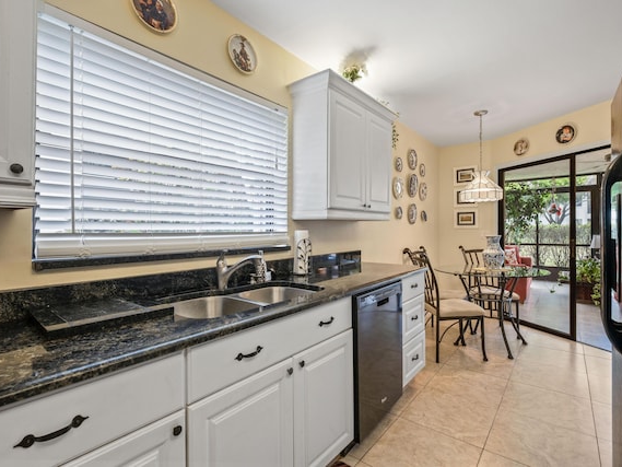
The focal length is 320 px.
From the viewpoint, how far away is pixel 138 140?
5.04 ft

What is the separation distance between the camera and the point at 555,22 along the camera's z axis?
2.09 metres

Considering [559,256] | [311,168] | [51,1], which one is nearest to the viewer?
[51,1]

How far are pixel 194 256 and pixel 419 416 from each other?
5.84ft

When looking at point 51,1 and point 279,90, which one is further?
point 279,90

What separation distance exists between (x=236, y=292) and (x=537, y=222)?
4.05 metres

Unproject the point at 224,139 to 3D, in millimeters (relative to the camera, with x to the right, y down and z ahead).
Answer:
(-513, -558, 1925)

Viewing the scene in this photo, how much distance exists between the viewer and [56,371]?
75cm

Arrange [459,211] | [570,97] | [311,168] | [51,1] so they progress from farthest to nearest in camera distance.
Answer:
1. [459,211]
2. [570,97]
3. [311,168]
4. [51,1]

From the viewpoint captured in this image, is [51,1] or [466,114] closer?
[51,1]

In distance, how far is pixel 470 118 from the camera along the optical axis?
379 cm

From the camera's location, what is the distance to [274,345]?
51.1 inches

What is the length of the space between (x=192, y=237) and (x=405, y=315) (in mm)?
1549

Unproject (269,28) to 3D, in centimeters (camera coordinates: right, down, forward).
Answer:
(-27, -132, 209)

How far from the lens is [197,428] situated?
1.01 m

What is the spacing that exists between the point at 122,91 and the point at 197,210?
25.5 inches

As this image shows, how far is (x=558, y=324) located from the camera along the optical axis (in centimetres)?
381

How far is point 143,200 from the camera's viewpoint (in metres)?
1.56

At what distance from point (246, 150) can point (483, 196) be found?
2.88 meters

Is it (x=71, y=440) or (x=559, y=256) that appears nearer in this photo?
(x=71, y=440)

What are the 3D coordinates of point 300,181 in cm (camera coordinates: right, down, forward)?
(-8, -38, 233)

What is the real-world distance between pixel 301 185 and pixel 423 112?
2.06 meters

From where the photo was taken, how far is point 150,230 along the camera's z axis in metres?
1.58
